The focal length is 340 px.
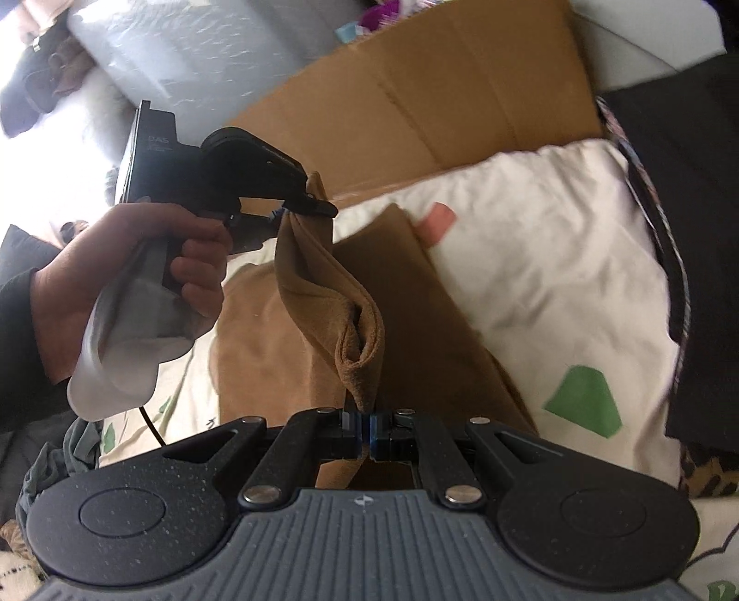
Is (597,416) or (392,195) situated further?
(392,195)

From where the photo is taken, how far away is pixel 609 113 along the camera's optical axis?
0.512 feet

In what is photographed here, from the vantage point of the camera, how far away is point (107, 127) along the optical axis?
1.815 ft

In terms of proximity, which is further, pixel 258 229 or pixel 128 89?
pixel 128 89

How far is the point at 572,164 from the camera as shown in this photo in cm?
27.8

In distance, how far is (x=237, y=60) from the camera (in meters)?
0.440

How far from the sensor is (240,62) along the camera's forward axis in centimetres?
44.3

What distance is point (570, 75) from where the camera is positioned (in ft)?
0.787

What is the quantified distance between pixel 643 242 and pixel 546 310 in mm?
99

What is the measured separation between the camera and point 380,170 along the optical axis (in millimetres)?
493

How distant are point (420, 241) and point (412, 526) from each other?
0.331 meters

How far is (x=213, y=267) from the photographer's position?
0.727 feet

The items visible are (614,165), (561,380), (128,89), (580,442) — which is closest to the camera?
(580,442)

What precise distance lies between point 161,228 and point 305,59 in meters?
0.427

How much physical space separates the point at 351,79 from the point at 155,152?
295 mm

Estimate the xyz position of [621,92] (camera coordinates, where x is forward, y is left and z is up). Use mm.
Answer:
(150, -179, 152)

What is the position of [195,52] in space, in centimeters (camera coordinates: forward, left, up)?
(42.9, 30.6, 46.3)

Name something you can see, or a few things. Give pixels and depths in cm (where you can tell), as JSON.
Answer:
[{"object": "cream sheet", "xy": [545, 250], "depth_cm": 25.7}, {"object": "brown garment", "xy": [407, 315]}, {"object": "dark sleeve", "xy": [19, 342]}]
